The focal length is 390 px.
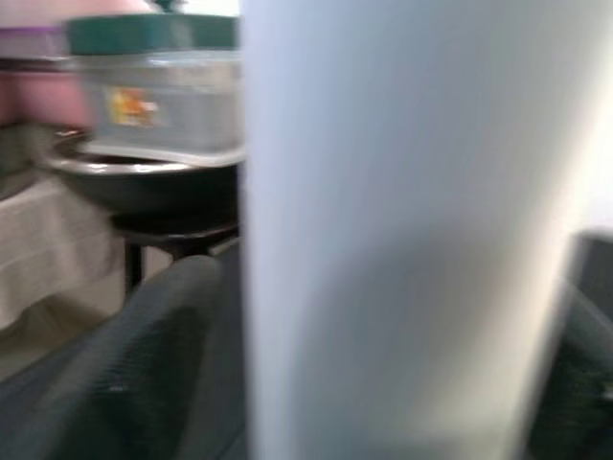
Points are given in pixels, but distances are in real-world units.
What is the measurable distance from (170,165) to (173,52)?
14.9 cm

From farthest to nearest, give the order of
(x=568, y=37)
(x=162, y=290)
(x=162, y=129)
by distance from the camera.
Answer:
(x=162, y=129)
(x=162, y=290)
(x=568, y=37)

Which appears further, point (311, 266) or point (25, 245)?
point (25, 245)

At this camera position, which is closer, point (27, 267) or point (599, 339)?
point (599, 339)

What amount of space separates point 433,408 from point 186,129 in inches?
20.98

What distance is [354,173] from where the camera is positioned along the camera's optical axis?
0.058 meters

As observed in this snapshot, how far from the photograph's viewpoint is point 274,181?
61 millimetres

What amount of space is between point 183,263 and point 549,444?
7.7 centimetres

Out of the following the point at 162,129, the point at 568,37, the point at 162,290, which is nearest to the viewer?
the point at 568,37

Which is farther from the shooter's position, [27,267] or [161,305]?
[27,267]

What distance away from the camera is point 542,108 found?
5.5 centimetres

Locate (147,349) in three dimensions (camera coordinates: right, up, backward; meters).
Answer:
(-0.026, -0.020, -0.063)

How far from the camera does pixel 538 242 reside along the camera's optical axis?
62 millimetres

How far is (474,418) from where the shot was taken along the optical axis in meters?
0.069

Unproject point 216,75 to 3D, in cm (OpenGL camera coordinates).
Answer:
(-11.6, 19.4, -49.7)

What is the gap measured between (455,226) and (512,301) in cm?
1.7

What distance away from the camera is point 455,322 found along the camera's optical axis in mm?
66

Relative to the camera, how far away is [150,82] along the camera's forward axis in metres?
0.511

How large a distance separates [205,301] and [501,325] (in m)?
0.055

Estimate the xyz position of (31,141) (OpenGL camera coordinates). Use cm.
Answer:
(-53.9, 16.6, -75.5)

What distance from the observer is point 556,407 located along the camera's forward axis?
2.58 inches

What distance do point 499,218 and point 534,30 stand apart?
0.026m

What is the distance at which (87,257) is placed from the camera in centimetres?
80.6
